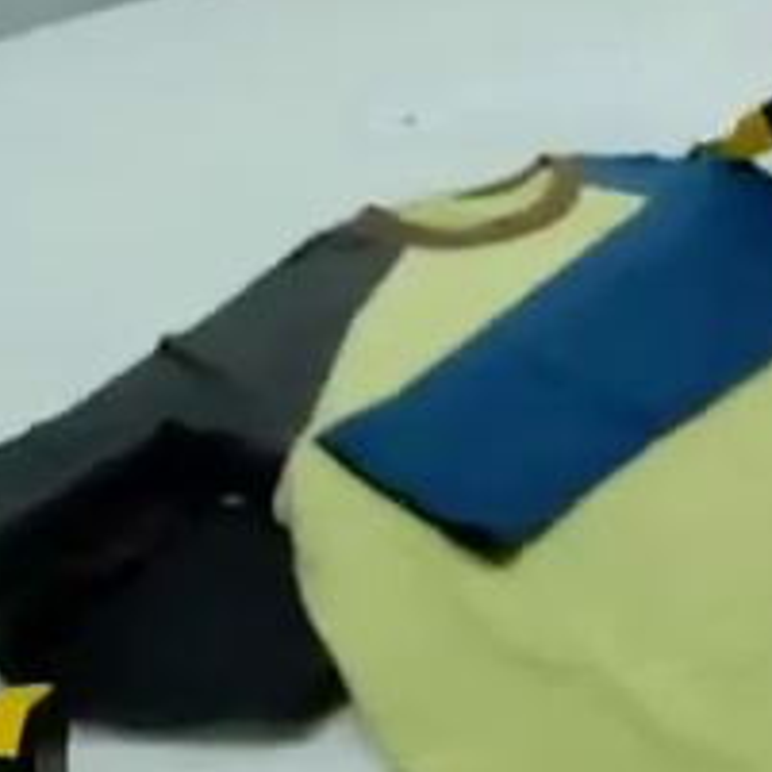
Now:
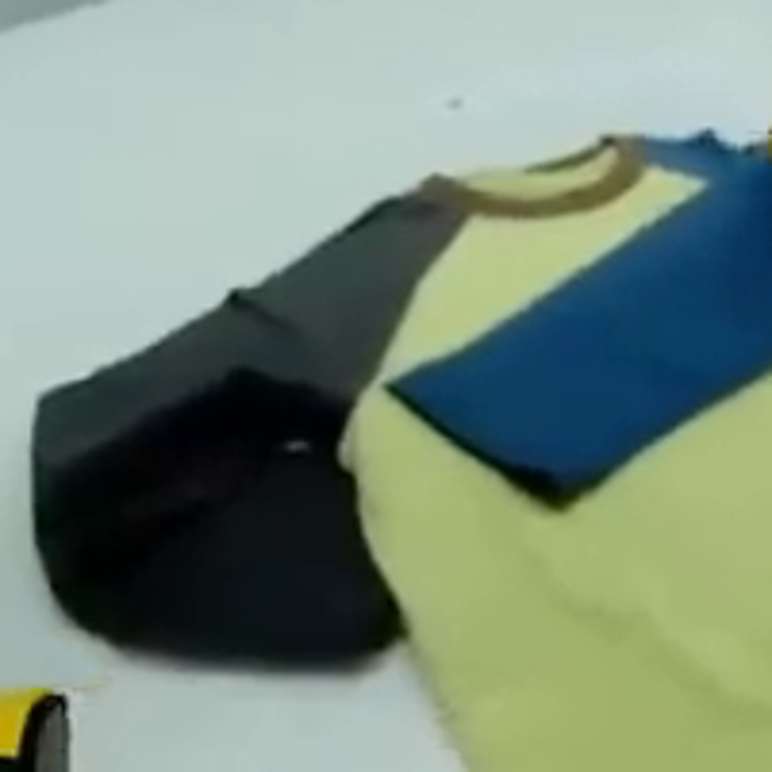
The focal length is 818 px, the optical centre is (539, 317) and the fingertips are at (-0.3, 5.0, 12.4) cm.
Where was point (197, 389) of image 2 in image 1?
[128, 446]
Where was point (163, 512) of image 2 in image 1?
[97, 573]
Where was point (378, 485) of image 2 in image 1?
[313, 542]
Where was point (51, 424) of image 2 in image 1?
out of view
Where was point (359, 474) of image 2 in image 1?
[294, 530]
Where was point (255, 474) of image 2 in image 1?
[190, 531]
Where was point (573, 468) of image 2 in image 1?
[512, 521]
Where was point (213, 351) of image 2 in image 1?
[143, 403]
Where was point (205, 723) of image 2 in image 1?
out of view
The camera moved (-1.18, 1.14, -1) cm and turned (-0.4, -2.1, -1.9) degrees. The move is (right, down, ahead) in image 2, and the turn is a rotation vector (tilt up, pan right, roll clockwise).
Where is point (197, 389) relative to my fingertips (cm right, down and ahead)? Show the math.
In image 1: (128, 446)
Lens distortion: too large to triangulate
Depth by eye ≈ 30.6 cm
Right of the camera ≈ -13.7 cm
Down from the camera ≈ 2.9 cm
From the fingertips = (right, down, depth) - fingertips = (-13.7, 2.9, 30.6) - (-0.3, 5.0, 12.4) = (-13.4, -2.1, 18.2) cm
If I closed now, would that point be between the fingertips? no
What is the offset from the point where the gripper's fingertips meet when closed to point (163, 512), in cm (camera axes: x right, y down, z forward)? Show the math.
In image 1: (97, 573)
Lens distortion: too large to triangulate
Depth by eye ≈ 26.0 cm
Right of the camera ≈ -13.2 cm
Down from the camera ≈ 6.8 cm
From the fingertips = (right, down, depth) - fingertips = (-13.2, 6.8, 26.0) - (-0.3, 5.0, 12.4) = (-12.9, 1.8, 13.6) cm
If I closed now, would that point be between the fingertips? no
